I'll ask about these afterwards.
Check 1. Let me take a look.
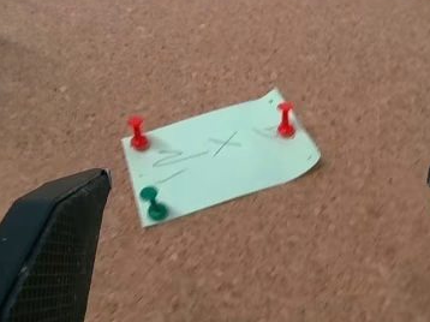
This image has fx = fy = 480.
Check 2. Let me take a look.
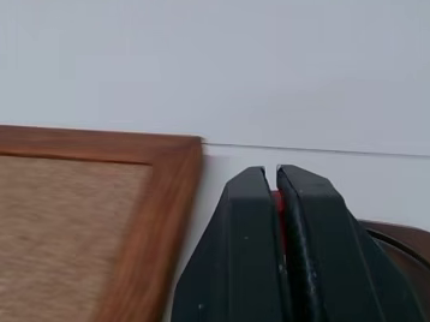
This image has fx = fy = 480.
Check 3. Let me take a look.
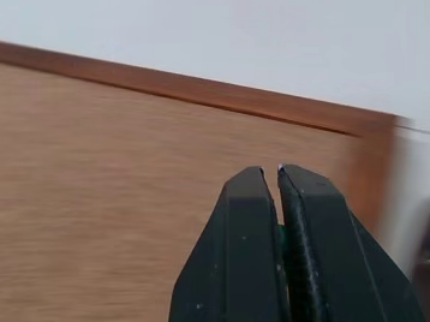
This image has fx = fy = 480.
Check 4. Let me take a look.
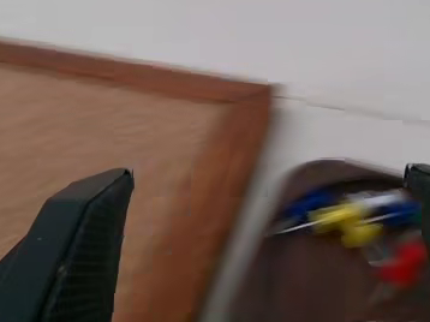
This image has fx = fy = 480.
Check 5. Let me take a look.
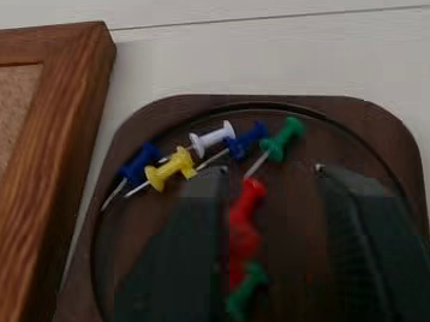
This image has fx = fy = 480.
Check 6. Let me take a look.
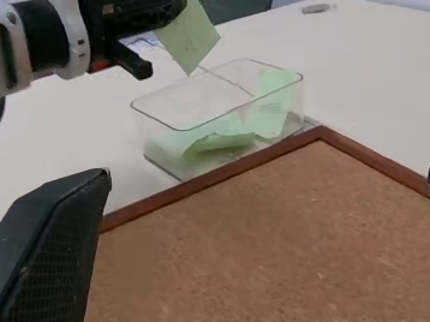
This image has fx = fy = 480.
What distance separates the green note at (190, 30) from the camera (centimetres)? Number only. 38.4
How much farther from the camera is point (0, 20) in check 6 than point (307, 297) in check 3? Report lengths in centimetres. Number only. 20.4
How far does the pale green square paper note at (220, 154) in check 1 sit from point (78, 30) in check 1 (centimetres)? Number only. 13.6
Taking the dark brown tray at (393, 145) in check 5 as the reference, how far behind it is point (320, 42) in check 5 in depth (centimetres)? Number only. 4.5
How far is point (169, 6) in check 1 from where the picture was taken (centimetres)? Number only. 28.9
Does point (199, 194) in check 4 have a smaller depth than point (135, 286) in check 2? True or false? False
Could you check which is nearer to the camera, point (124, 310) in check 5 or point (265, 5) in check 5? point (124, 310) in check 5
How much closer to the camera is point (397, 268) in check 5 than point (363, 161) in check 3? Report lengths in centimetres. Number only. 12.8
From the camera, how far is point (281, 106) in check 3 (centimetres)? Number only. 22.4
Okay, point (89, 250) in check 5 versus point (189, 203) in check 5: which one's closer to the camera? point (189, 203) in check 5
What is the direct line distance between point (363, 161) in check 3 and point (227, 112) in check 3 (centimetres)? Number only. 6.7
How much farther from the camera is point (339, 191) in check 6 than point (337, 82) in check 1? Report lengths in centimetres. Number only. 12.9
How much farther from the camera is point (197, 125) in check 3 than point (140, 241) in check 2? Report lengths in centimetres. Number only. 4.3
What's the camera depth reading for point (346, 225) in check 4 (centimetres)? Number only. 18.5
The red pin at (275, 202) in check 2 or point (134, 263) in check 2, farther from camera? point (134, 263) in check 2
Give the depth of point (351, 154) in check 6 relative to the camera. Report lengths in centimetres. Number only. 39.7
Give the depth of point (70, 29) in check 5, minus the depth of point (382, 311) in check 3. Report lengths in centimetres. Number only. 12.7
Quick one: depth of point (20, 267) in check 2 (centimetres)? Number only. 16.8
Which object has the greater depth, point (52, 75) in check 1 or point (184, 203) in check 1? point (52, 75) in check 1
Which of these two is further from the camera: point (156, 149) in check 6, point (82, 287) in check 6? point (156, 149) in check 6
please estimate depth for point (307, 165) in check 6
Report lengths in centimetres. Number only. 39.1
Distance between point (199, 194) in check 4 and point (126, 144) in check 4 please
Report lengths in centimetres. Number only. 4.3
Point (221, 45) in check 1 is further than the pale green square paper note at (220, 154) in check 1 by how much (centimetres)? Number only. 5.3
